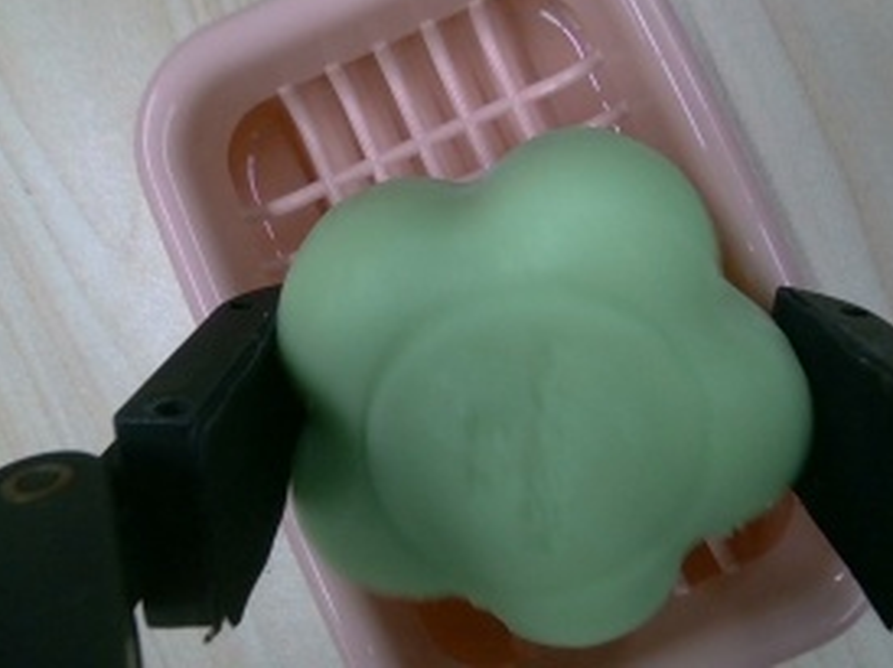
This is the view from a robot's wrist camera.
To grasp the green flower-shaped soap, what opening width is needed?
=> ~0.052 m
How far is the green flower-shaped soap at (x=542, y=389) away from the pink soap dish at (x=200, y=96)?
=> ~0.072 m
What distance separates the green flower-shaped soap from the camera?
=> ~0.066 m
